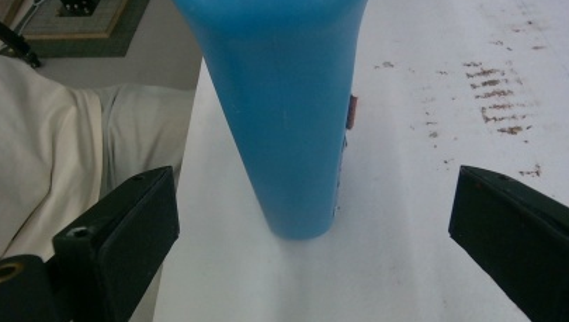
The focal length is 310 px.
Give me the range from the camera to the spot at pixel 259,301. Measure in inches. Just the number.
Answer:
7
What depth does the camera see the bottle near 290,99 at? Measure in inches. Just the number.
Answer:
3
does the camera sit more than 1 inch from the spot at pixel 319,34
(yes/no)
Answer:
yes
